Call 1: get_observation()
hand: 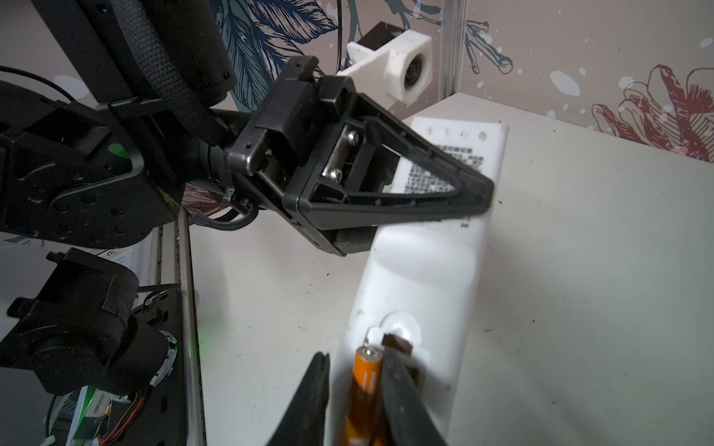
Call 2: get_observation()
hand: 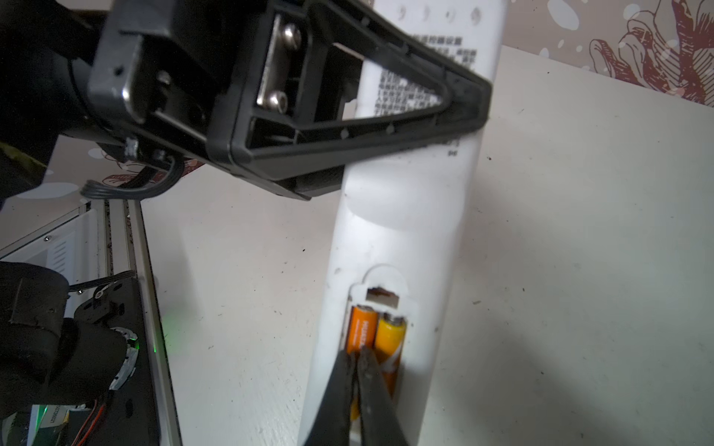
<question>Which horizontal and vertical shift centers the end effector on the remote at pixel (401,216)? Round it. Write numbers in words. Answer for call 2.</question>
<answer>right two centimetres, up five centimetres</answer>
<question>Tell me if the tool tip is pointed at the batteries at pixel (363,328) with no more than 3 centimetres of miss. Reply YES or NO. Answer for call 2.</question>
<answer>YES</answer>
